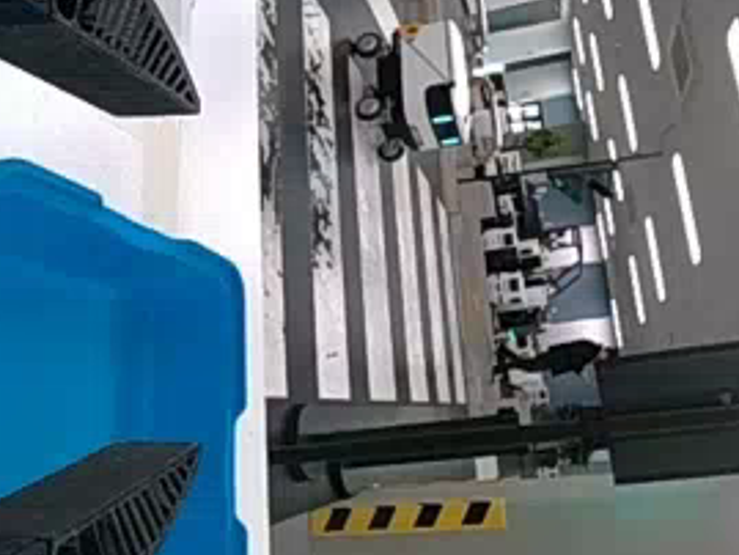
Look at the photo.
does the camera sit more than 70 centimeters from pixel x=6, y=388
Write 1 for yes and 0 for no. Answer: 0
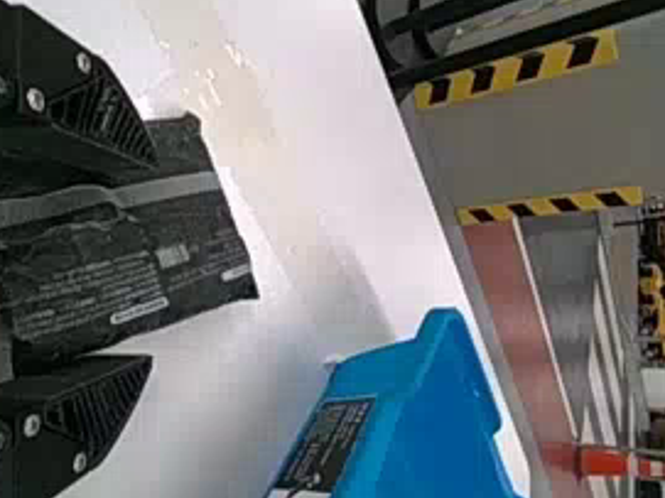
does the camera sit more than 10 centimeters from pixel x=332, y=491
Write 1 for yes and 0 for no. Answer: 1
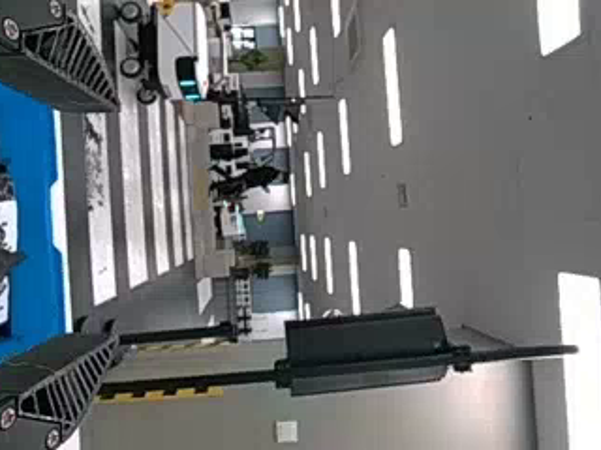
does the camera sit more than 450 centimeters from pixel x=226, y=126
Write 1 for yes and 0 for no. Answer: 1
